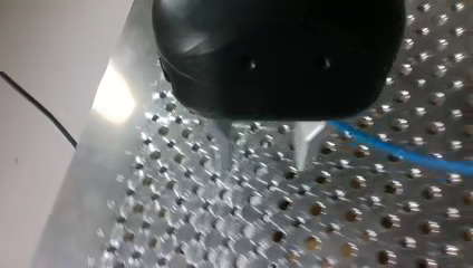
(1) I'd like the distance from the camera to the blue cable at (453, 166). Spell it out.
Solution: twenty centimetres
